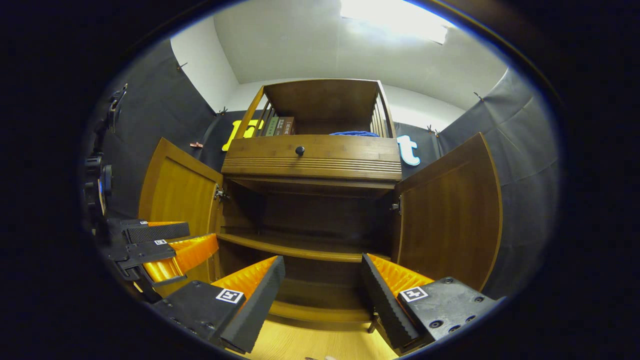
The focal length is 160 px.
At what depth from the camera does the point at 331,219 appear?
595 millimetres

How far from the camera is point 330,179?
377mm

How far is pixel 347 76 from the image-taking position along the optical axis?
1296 mm

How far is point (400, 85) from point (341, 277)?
6.315 feet

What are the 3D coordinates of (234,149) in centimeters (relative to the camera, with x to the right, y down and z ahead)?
(-26.2, -11.9, 41.9)

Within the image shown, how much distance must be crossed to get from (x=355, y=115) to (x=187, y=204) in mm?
771

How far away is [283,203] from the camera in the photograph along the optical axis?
0.62 m

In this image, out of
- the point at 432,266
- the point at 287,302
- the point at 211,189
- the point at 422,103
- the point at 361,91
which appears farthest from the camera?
the point at 422,103

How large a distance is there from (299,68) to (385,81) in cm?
91.3

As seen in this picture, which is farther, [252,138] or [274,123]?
[274,123]

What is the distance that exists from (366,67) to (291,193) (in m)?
1.54

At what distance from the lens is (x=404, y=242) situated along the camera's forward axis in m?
0.28

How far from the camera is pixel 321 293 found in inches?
20.39

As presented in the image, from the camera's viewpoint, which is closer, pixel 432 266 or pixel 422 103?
pixel 432 266

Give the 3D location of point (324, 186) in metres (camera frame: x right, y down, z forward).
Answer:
(0.008, 0.006, 0.393)

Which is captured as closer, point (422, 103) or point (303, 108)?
point (303, 108)

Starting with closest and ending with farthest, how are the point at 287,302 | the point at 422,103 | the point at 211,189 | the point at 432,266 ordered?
1. the point at 432,266
2. the point at 211,189
3. the point at 287,302
4. the point at 422,103

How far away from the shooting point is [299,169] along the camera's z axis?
1.246 ft

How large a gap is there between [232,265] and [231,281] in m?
0.47

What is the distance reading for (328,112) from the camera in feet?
2.30

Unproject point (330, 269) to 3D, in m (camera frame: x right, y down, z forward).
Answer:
(0.039, 0.421, 0.597)

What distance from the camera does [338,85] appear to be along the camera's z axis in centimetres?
52.9

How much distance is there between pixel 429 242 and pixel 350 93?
655 millimetres
